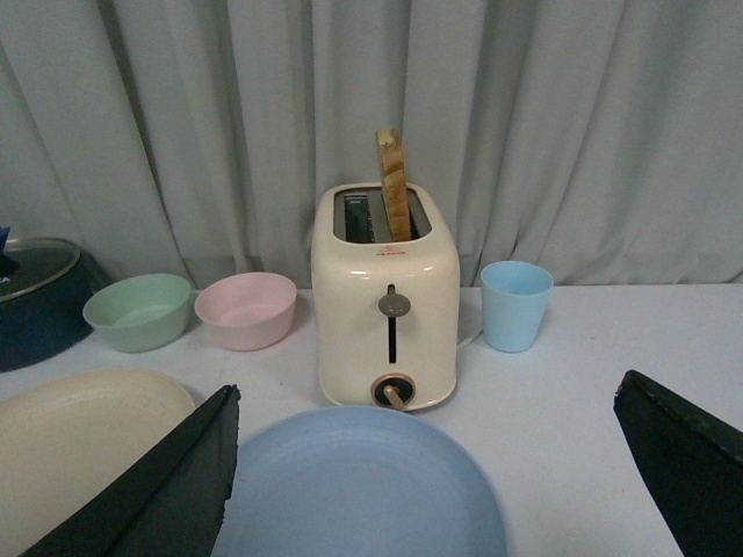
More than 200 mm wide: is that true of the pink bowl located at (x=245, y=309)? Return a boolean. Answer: false
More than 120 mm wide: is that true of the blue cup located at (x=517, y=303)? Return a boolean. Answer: false
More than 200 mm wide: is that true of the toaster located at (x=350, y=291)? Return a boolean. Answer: false
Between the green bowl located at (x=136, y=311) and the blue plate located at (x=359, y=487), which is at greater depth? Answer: the green bowl
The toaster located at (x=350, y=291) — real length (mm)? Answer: 178 mm
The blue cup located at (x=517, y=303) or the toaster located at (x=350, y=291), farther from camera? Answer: the blue cup
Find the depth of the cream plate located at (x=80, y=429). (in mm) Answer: 422 mm
